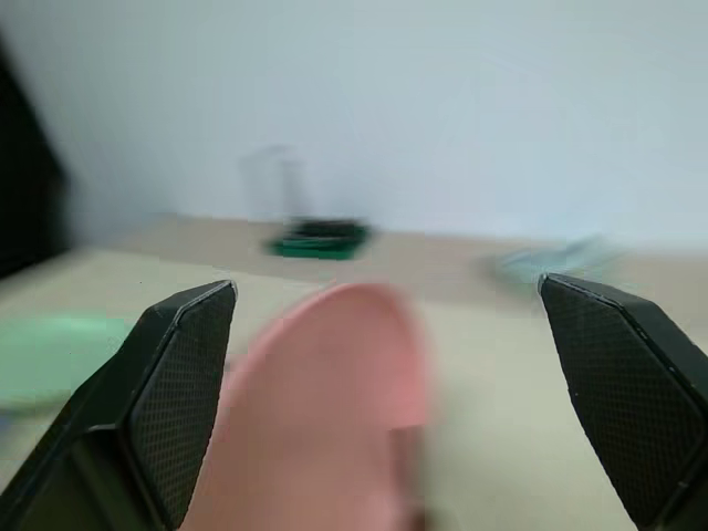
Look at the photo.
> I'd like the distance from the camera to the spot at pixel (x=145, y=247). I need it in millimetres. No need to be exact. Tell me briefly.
Maybe 879 mm.
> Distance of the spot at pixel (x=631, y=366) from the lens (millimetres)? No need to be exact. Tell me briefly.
Around 70 mm.
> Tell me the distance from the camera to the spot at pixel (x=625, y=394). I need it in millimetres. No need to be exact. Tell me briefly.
71 mm, roughly.
